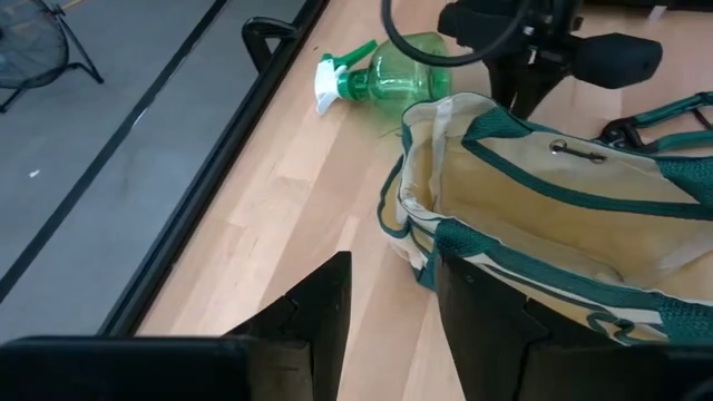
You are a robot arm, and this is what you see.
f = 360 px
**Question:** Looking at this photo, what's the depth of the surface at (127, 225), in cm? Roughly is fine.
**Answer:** Around 139 cm.

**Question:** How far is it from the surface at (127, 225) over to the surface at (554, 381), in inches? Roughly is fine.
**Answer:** Straight line: 64 in.

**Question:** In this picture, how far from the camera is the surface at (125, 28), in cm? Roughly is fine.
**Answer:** Somewhere near 203 cm.

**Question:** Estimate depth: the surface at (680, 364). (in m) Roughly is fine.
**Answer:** About 0.03 m.

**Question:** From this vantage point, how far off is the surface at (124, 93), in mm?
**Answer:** Roughly 1764 mm.

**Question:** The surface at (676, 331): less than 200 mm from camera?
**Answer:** yep

